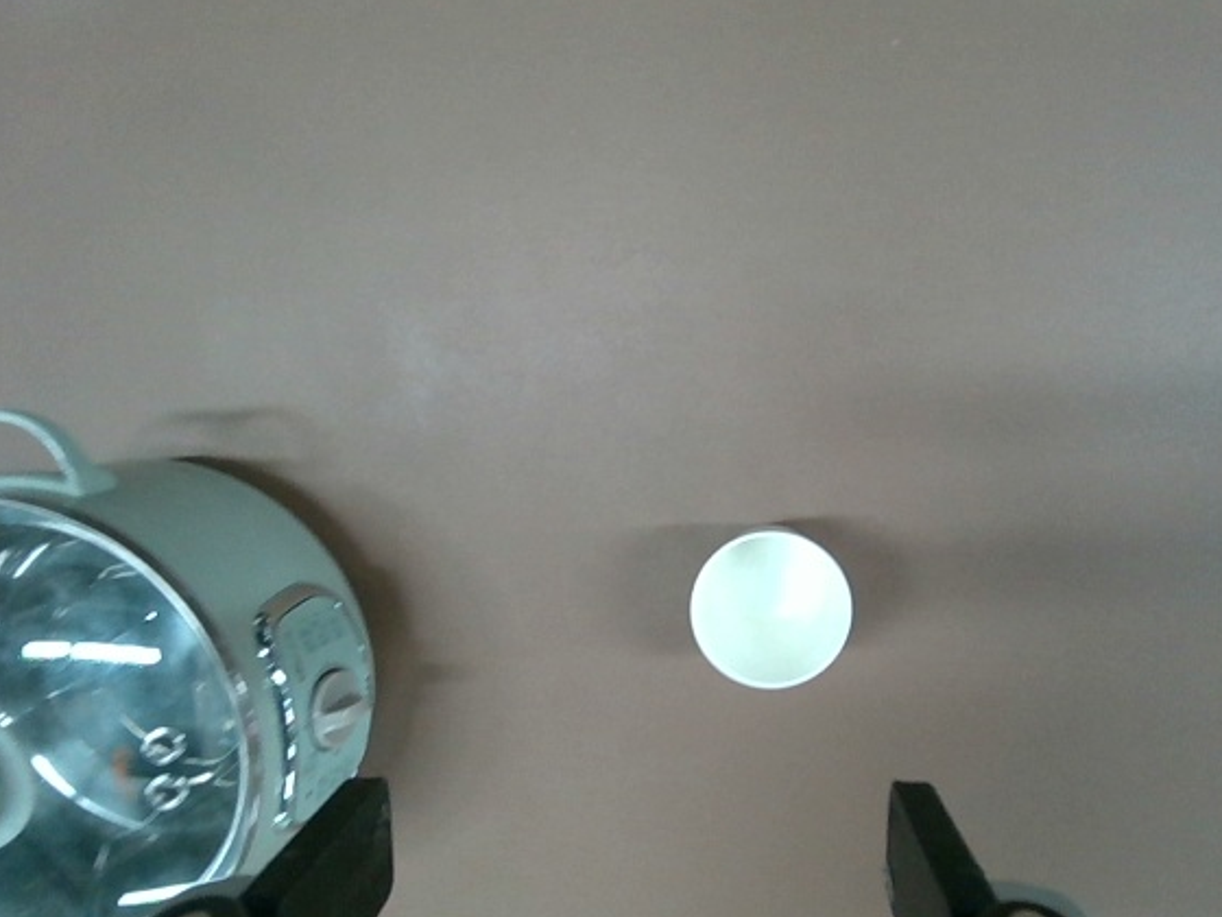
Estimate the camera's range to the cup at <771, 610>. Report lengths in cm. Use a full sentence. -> The z-distance from the camera to the cup at <771, 610> is 42 cm.
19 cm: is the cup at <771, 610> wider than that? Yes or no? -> No
